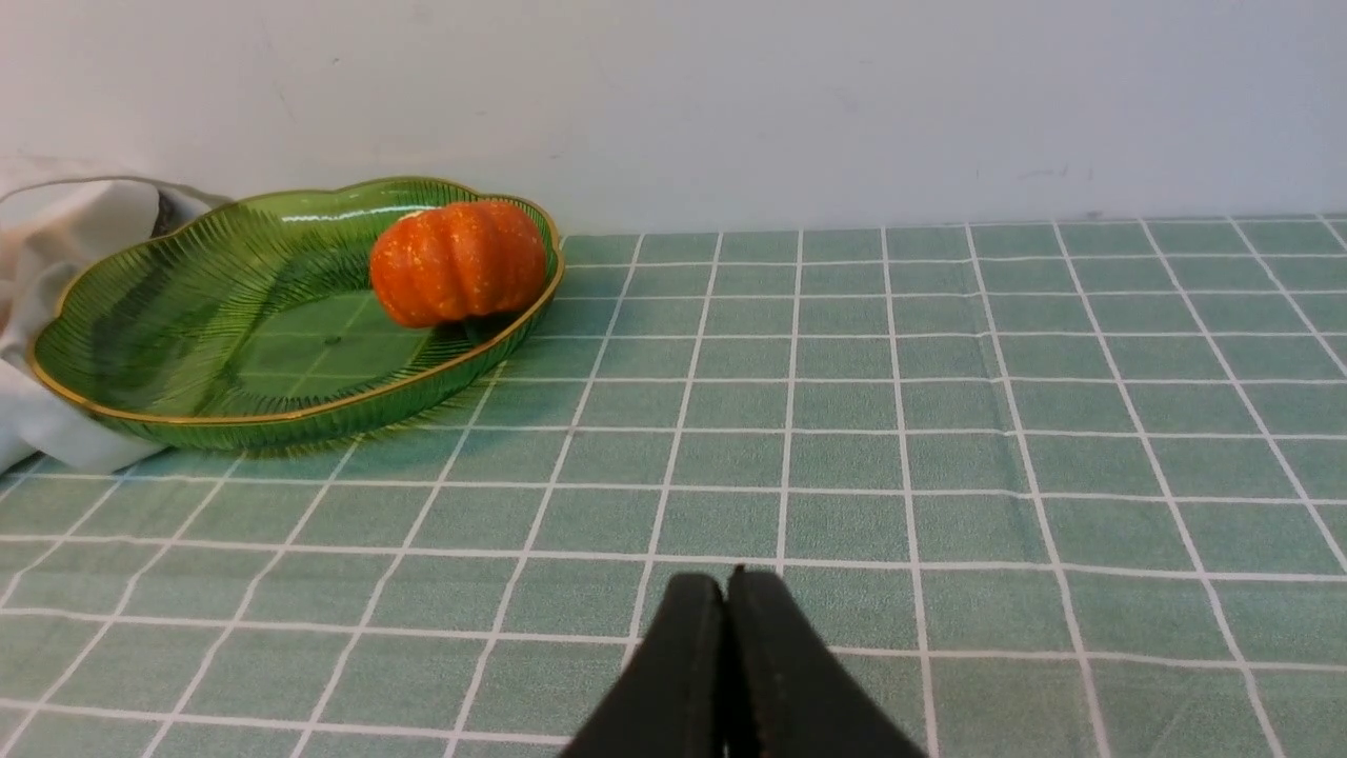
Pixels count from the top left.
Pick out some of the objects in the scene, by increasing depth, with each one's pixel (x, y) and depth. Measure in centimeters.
1. orange pumpkin: [457, 261], 45.3 cm
2. green plate: [257, 322], 52.5 cm
3. white cloth: [115, 207], 55.9 cm

